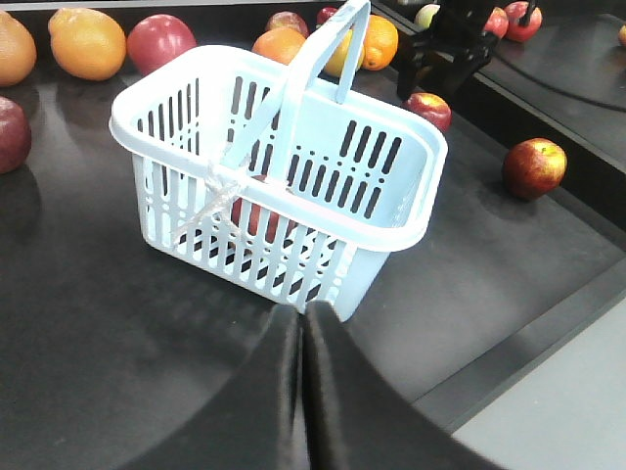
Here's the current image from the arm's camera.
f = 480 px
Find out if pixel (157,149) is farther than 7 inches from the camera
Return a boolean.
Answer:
True
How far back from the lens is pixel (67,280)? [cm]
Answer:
Estimated at 43.8 centimeters.
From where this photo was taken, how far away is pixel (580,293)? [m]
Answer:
0.463 meters, roughly.
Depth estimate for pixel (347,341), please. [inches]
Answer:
I'd say 3.7 inches.
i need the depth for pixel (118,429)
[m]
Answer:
0.354 meters or so.
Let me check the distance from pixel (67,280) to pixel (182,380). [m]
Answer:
Approximately 0.145 meters.
